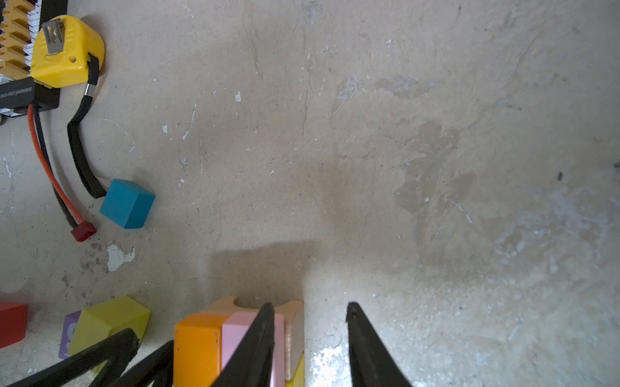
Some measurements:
| point x=367, y=306 range from camera | 5.5 inches |
| point x=265, y=180 distance from lens | 6.5 inches |
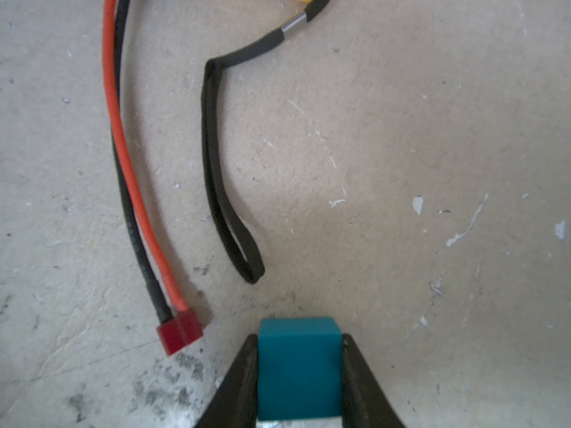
| point x=284, y=58 range from camera | 4.2 inches |
| point x=439, y=34 distance from lens | 4.4 inches |
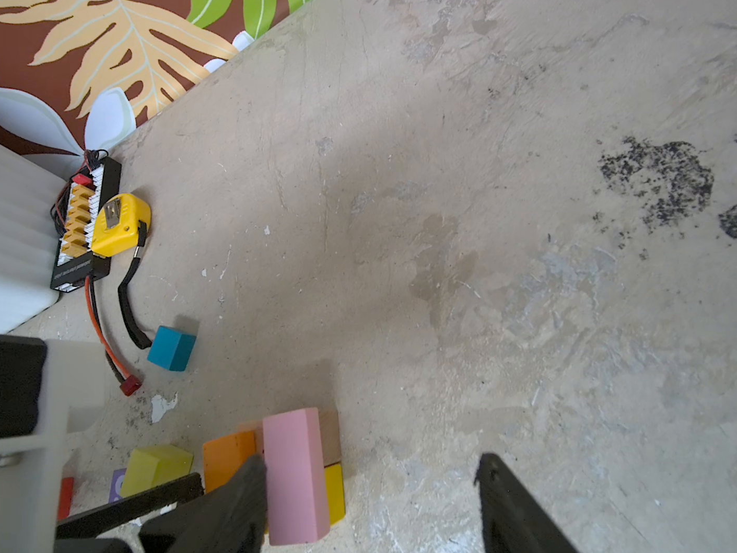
| point x=125, y=333 range from camera | 13.4 inches |
| point x=373, y=99 distance from lens | 11.9 inches |
